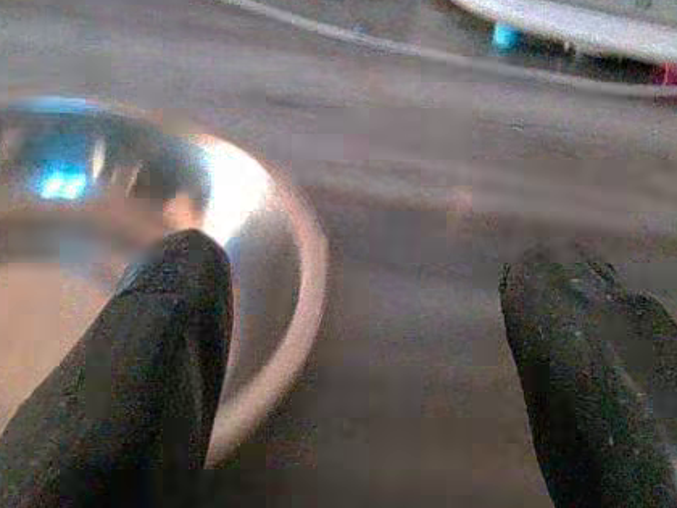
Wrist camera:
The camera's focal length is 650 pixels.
**Taking 330 millimeters as the threshold, is pixel (128,191) beyond it from the camera? (yes/no)**
no

**From this vantage point, how far off is pixel (83,4)? I need it in millimeters. Roughly is fine. Tell me briefly.**
Around 326 millimeters.

**Which one is closer up, pixel (83,33) or pixel (456,252)? Tell me briefly.**
Pretty sure it's pixel (456,252).

**Can you tell if pixel (300,44) is closer to the camera than pixel (394,329)? (yes/no)**
no

**Camera-to-pixel (83,347) range? I need it in millimeters. Roughly is fine. Tell me briefly.**
Maybe 70 millimeters.

